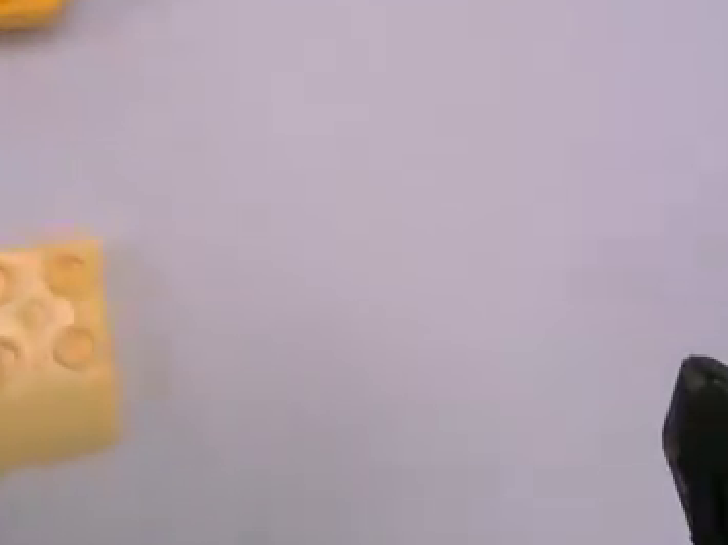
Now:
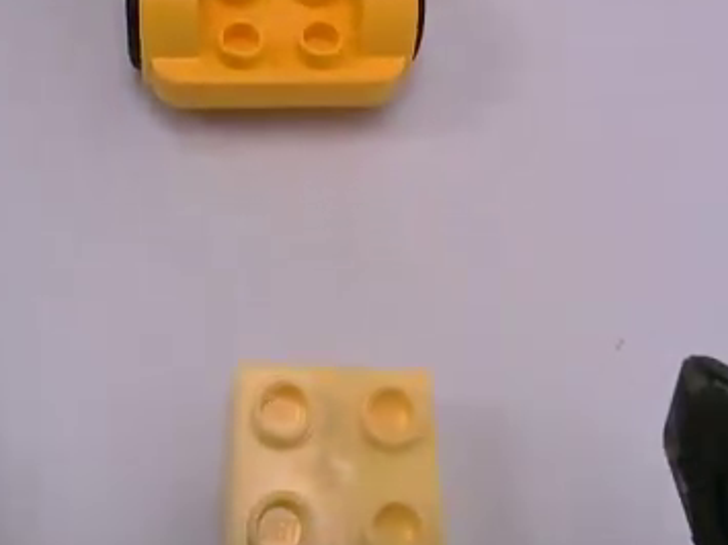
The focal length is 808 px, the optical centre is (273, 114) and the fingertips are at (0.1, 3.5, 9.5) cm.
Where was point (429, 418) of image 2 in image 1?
[98, 270]
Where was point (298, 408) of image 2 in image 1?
[2, 278]
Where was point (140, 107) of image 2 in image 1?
out of view
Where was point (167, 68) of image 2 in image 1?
out of view
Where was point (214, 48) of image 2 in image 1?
out of view
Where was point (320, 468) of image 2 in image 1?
[22, 315]
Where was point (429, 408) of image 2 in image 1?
[98, 264]
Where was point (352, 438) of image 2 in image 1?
[43, 291]
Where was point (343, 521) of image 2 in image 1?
[40, 346]
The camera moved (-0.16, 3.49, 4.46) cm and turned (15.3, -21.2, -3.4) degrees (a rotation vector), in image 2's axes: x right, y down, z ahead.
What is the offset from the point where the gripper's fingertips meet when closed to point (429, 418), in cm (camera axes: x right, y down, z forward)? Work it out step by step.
Same point in image 1: (98, 270)
Lens distortion: small
Corrected for the turn = (98, 270) rotated by (-15.3, 21.2, 3.4) degrees = (384, 508)
Shift in y = 508 - 418 = 90 px
Pixels from centre = 508 - 114 = 394 px
Depth = (focal length * move down - pixels from centre * move ahead) / shift = (808 * 3.49 - 394 * 4.46) / 90 = (2819.92 - 1757.24) / 90 = 1062.68 / 90 = 11.8 cm
Right of the camera = (x - centre x) * depth / focal length = (429 - 273) * 11.8 / 808 = 2.3 cm
Down from the camera = (y - centre y) * depth / focal length = (418 - 114) * 11.8 / 808 = 4.4 cm
Offset = (right, down, depth) - fingertips = (2.3, 4.4, 11.8) - (0.1, 3.5, 9.5) = (2.2, 0.9, 2.3) cm
Between the fingers? no
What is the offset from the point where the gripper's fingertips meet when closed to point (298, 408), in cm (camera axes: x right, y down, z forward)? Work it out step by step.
Same point in image 1: (2, 278)
Lens distortion: small
Corrected for the turn = (2, 278) rotated by (-15.3, 21.2, 3.4) degrees = (286, 498)
Shift in y = 498 - 408 = 90 px
Pixels from centre = 498 - 114 = 384 px
Depth = (focal length * move down - pixels from centre * move ahead) / shift = (808 * 3.49 - 384 * 4.46) / 90 = (2819.92 - 1712.64) / 90 = 1107.28 / 90 = 12.3 cm
Right of the camera = (x - centre x) * depth / focal length = (298 - 273) * 12.3 / 808 = 0.4 cm
Down from the camera = (y - centre y) * depth / focal length = (408 - 114) * 12.3 / 808 = 4.5 cm
Offset = (right, down, depth) - fingertips = (0.4, 4.5, 12.3) - (0.1, 3.5, 9.5) = (0.3, 1.0, 2.8) cm
Between the fingers? no
